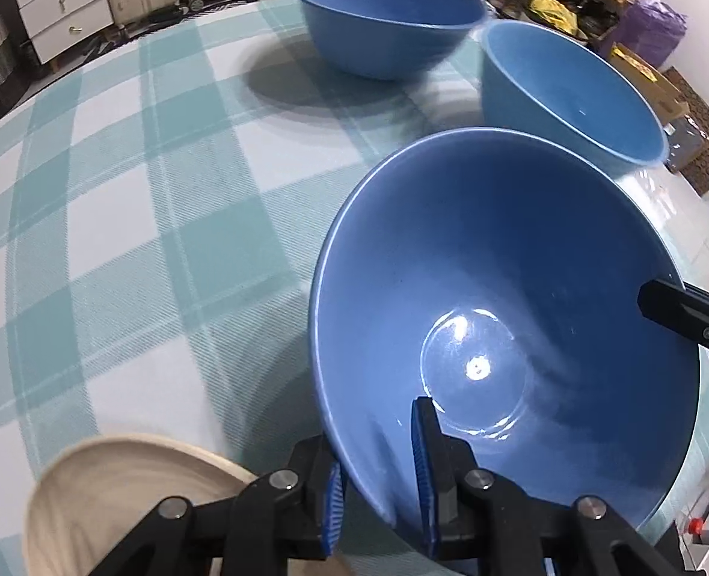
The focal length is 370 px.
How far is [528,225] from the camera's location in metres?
0.159

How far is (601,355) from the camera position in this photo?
14.9 cm

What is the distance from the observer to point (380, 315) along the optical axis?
0.143 meters

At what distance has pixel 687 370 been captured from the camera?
0.111 m

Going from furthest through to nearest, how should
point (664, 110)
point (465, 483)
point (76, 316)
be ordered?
point (664, 110), point (76, 316), point (465, 483)

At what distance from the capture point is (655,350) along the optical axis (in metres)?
0.129

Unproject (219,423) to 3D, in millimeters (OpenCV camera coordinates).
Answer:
(-74, 71, 179)

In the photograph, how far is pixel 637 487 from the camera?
3.99 inches

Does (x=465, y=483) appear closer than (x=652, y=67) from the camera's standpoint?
Yes

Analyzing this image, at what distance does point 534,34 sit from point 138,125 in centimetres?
35.1

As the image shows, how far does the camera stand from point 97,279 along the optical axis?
0.667ft

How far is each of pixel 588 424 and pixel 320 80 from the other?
1.070ft

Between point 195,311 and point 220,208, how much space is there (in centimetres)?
7.2

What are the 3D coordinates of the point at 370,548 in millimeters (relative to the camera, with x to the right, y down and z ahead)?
(6, 136, 159)

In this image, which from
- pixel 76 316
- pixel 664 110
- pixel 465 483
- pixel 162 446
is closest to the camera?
pixel 465 483

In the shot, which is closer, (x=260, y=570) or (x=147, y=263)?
(x=260, y=570)

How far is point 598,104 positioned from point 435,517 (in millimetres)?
357

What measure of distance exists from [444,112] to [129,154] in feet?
0.877

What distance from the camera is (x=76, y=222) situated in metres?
0.219

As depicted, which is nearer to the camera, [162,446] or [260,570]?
[260,570]

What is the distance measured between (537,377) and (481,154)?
110 millimetres

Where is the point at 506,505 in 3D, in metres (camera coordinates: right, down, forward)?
(0.031, 0.045, 0.062)

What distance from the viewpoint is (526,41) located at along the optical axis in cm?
24.3
